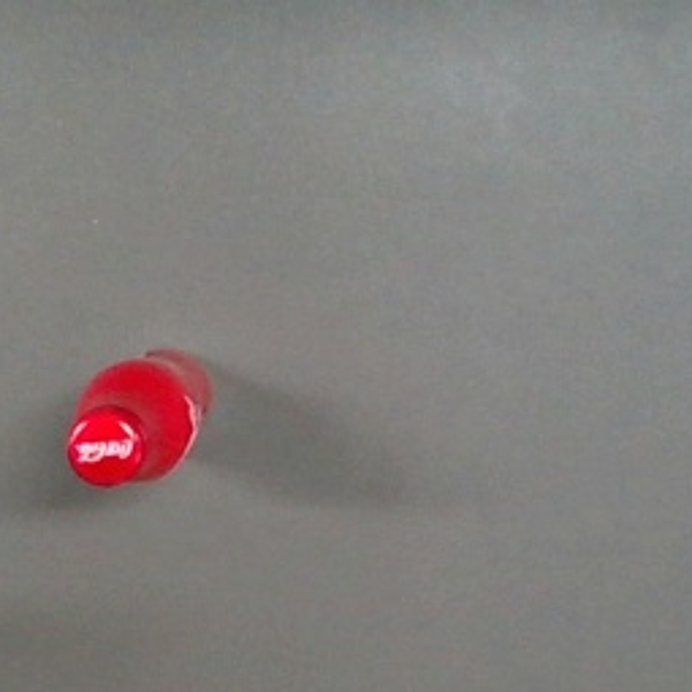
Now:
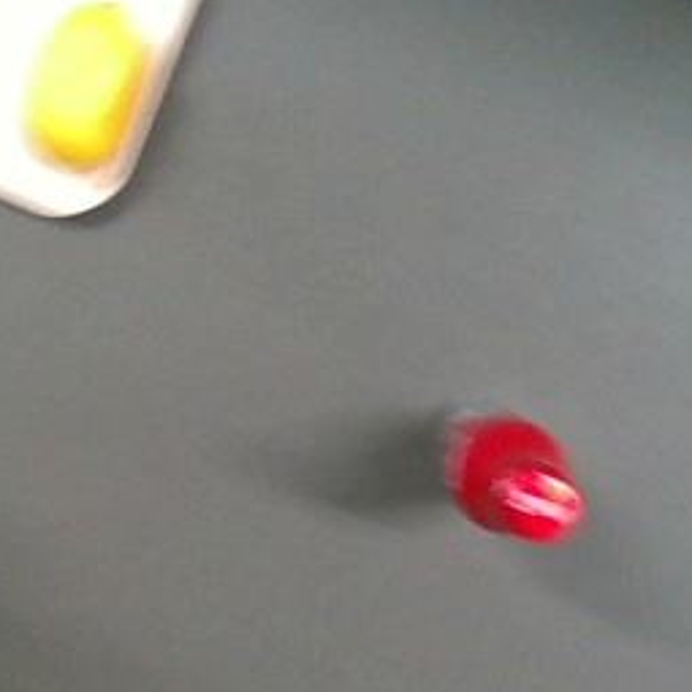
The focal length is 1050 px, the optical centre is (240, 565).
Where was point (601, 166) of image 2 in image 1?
[139, 77]
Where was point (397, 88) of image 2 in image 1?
out of view
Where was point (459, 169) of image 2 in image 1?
[11, 140]
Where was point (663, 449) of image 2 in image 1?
[331, 318]
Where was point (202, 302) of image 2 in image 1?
out of view
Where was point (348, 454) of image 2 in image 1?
[41, 453]
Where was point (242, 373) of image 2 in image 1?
out of view
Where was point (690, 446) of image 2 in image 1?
[355, 304]
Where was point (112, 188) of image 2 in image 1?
out of view
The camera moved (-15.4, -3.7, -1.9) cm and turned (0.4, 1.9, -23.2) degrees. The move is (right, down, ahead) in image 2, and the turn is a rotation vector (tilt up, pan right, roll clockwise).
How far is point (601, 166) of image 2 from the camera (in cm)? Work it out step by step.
Match in image 1: (139, 77)
Lens distortion: small
Without the rotation = (139, 77) rotated by (-0.4, -1.9, 23.2) degrees = (304, 78)
Parallax in x = 304 − 601 = -297 px
Pixels from centre = 304 − 240 = 64 px
Depth = (focal length × move right − pixels from centre × move ahead) ÷ parallax = (1050 × (-15.4) − 64 × (-1.9)) ÷ (-297) = (-16170 − (-121.6)) ÷ (-297) = -16048.4 ÷ (-297) = 54.0 cm
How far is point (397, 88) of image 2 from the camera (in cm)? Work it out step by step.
Match in image 1: out of view, so can't triangulate
Estimated depth ≈ 53.9 cm
